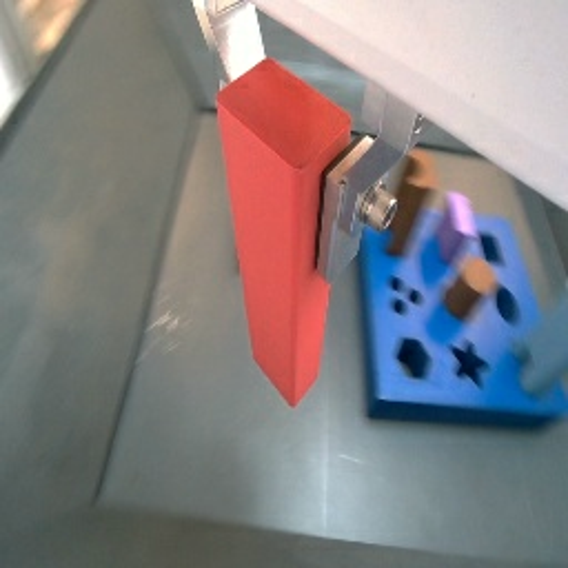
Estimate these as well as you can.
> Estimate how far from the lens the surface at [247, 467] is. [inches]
15.8 inches
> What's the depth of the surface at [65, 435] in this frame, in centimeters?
36.3 centimeters
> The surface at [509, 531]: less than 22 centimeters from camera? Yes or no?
no
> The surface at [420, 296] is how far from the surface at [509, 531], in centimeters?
22.3 centimeters
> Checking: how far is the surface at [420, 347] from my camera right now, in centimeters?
43.1 centimeters
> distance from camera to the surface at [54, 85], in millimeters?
439 millimeters
